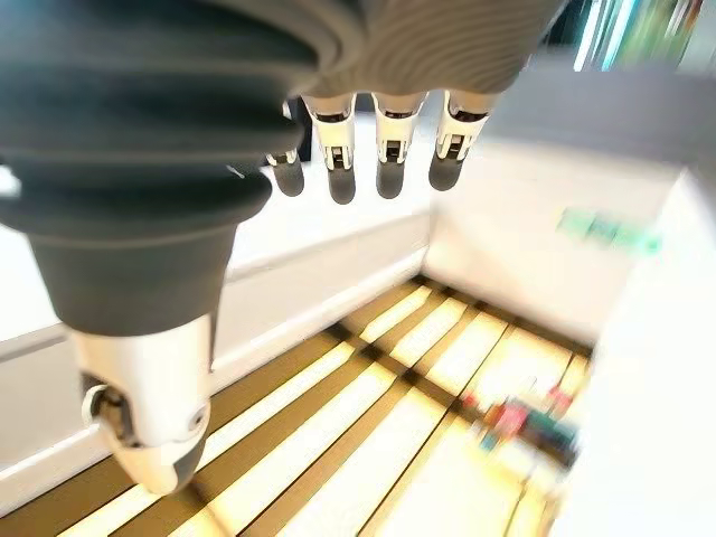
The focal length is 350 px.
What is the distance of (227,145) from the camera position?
0.235 feet

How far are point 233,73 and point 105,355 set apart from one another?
0.133m

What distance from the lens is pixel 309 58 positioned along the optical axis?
2.70 inches

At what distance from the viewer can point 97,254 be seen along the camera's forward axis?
9.8 centimetres

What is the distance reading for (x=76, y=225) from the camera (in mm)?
69

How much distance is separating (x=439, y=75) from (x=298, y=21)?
3.8 cm

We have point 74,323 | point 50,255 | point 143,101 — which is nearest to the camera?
point 143,101

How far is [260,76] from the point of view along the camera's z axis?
2.64 inches

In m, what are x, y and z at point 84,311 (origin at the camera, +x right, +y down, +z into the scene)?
(-0.075, 0.008, 0.104)

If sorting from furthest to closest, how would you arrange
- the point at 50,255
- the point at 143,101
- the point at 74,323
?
the point at 74,323 → the point at 50,255 → the point at 143,101

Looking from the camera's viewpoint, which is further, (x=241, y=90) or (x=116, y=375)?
(x=116, y=375)

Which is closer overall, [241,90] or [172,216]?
[241,90]

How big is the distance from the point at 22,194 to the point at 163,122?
0.102 feet

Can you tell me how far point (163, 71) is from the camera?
5.7cm

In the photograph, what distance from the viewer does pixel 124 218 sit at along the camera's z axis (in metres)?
0.071

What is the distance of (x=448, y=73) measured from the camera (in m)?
0.084

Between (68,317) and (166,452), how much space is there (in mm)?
96

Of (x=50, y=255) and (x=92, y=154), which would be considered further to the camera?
(x=50, y=255)

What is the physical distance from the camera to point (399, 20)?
70 millimetres

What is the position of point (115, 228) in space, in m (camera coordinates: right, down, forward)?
(-0.045, -0.011, 0.071)

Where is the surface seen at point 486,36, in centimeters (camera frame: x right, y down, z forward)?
(3.1, -5.4, 7.6)

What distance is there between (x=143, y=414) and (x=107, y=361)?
32 millimetres

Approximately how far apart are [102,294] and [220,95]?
6.7cm
